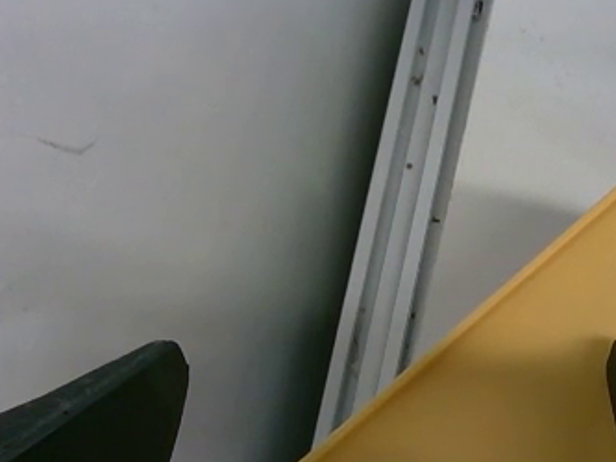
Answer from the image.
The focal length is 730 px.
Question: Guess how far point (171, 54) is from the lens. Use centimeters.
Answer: 34.4 cm

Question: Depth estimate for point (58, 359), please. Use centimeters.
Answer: 30.6 cm

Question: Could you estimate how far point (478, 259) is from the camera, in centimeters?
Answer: 37.7 cm

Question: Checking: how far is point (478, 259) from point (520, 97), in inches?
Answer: 3.7 in

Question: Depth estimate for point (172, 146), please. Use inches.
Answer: 13.9 in

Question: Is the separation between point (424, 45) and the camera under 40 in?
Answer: Yes

